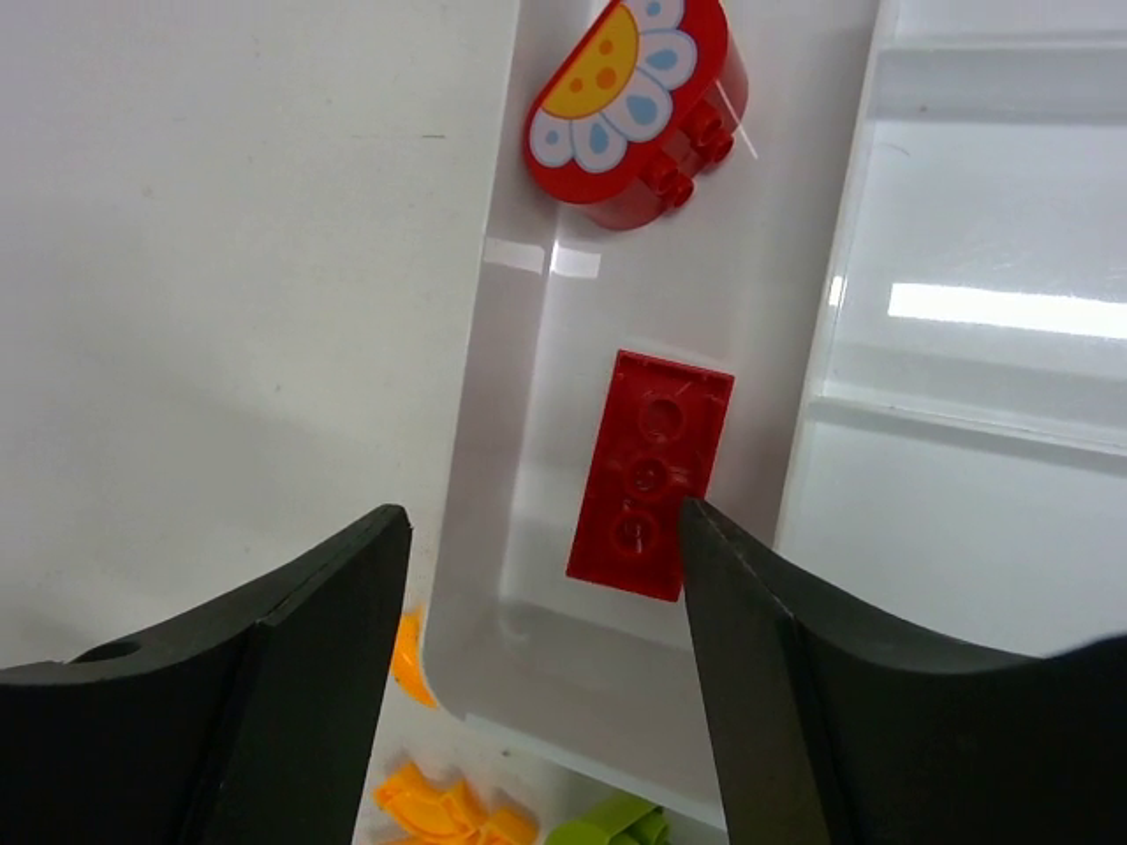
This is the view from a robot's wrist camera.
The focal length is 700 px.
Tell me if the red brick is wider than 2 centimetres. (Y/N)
Y.
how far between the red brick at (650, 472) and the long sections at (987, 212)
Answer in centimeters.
roughly 10.9 centimetres
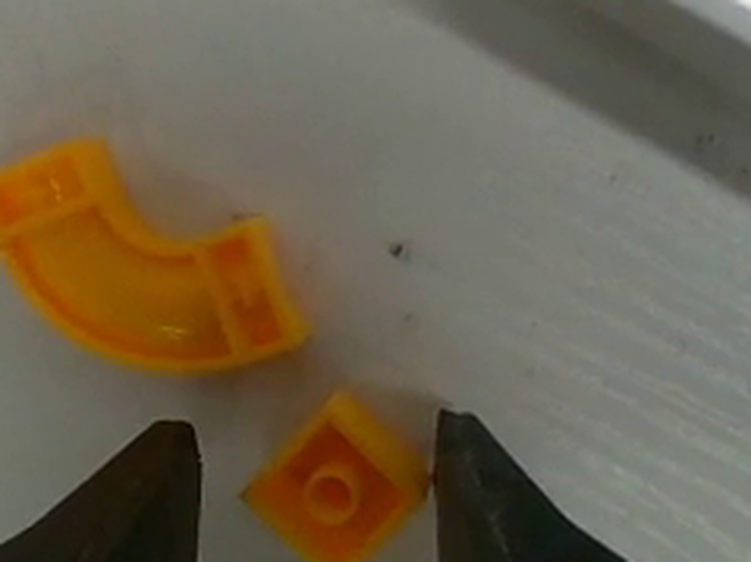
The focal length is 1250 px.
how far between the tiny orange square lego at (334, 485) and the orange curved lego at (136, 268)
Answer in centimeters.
roughly 3.5 centimetres
